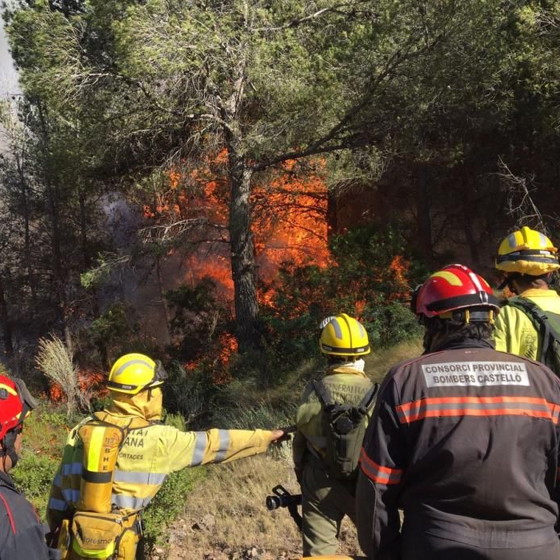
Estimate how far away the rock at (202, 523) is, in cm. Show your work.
Opposite edges: (192, 523), (215, 523)
Actual size ≈ 20.9 cm
Size in the image = 215 − 192 = 23 px
Focal length ≈ 610 px
Depth = focal length × actual size / size in the image = 610 × 20.9 / 23 = 554.3 cm
